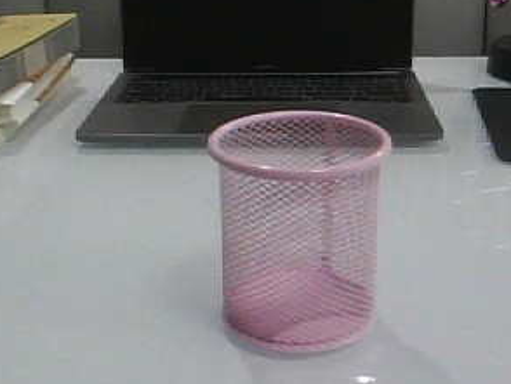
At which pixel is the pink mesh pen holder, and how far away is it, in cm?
(301, 190), 38.5 cm
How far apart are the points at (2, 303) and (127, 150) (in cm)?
24.5
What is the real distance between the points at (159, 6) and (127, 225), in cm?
37.9
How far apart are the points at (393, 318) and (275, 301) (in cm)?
7.9
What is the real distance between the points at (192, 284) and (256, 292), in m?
0.092
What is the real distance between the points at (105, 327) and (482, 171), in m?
0.330
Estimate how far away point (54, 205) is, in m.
0.597
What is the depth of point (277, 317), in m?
0.413
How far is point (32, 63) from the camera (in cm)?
76.0
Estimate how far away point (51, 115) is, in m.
0.797
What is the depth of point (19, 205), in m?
0.597
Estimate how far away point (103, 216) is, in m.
0.583
